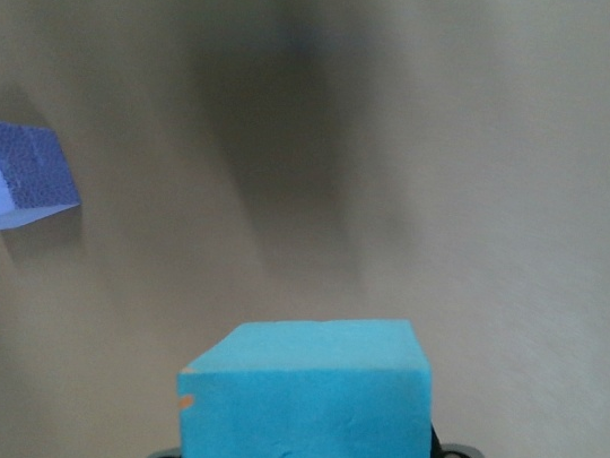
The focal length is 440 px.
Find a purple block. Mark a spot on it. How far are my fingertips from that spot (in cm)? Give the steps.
Where the fingertips would meet: pixel (322, 416), depth ≈ 16.4 cm
Purple block: pixel (31, 187), depth ≈ 29.1 cm
Ahead = object depth − fingertip depth = 29.1 − 16.4 = 12.7 cm
Right of the fingertips ≈ -20.5 cm
Down from the fingertips ≈ -10.7 cm
Straight-line distance = √(ahead² + right² + down²) = √(12.7² + (-20.5)² + (-10.7)²) = 26.4 cm
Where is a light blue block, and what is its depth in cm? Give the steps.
Location: (307, 422)
Opposite edges: (181, 423), (430, 423)
Size in pixels = 430 − 181 = 249 px
Actual size ≈ 5.8 cm
Distance = focal length × actual size ÷ size in pixels = 440 × 5.8 ÷ 249 = 10.2 cm
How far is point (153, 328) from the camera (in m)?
0.34
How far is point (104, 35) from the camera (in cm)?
30.2
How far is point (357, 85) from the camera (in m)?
0.28
